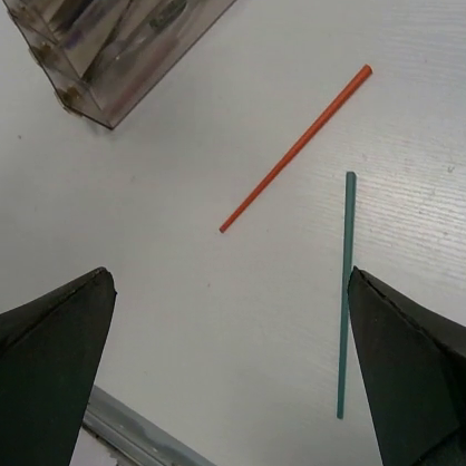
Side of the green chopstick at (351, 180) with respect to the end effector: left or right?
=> right
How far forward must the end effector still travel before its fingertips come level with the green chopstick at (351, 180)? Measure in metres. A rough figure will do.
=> ~0.17 metres
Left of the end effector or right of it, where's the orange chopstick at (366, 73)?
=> right
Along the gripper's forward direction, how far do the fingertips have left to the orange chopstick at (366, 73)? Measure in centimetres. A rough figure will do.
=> ~25 centimetres
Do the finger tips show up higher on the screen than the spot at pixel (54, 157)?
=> no
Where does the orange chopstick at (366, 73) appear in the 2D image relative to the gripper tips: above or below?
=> above
